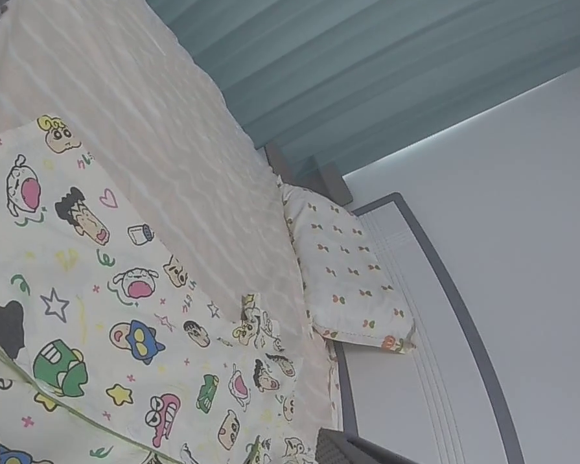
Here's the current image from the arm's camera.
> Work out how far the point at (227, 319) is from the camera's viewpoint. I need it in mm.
451 millimeters
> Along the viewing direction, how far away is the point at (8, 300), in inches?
6.2 inches
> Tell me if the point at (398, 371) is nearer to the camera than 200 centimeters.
yes
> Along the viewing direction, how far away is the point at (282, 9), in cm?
132.3 centimeters
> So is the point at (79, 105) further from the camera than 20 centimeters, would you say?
yes
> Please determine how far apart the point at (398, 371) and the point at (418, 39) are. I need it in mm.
1379 millimeters
